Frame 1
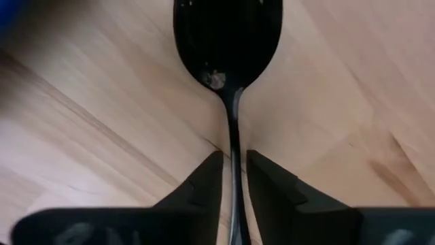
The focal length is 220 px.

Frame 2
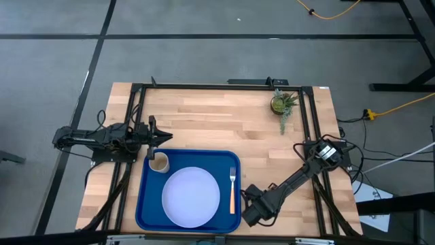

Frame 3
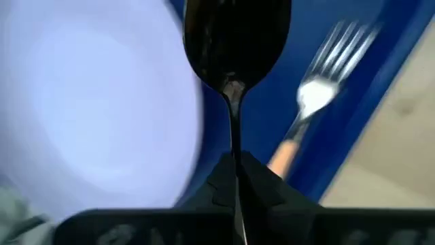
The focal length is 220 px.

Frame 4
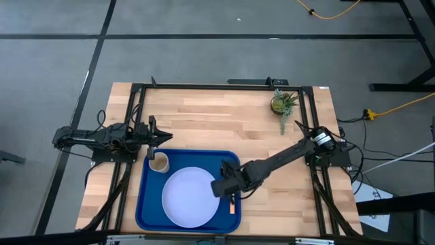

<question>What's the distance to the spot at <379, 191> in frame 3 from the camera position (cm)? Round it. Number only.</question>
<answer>17</answer>
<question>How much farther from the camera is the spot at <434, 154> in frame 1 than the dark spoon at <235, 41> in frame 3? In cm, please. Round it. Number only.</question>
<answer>4</answer>
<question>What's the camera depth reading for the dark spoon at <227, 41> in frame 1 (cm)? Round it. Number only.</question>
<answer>9</answer>
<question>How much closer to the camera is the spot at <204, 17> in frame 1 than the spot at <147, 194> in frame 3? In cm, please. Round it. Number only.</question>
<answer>13</answer>
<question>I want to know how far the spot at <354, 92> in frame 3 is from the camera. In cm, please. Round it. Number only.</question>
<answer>15</answer>
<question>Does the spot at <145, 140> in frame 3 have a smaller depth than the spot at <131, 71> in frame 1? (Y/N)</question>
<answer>N</answer>
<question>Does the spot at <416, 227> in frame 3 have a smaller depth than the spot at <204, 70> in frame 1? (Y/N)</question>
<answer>Y</answer>
